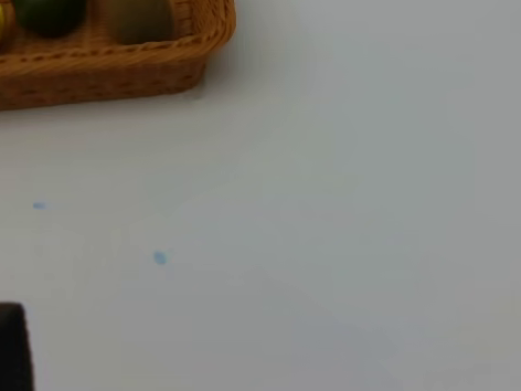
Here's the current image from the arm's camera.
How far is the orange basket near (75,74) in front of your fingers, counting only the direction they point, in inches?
Looks like 15.5 in.
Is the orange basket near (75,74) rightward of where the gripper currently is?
No.
